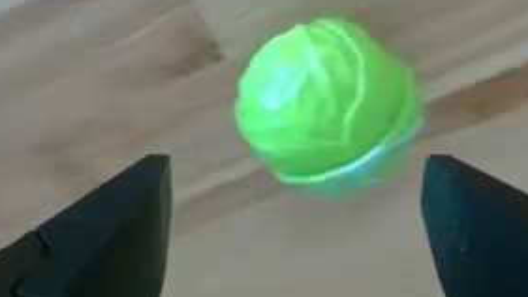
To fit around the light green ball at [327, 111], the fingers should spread 5cm.
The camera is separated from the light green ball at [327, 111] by 16cm.
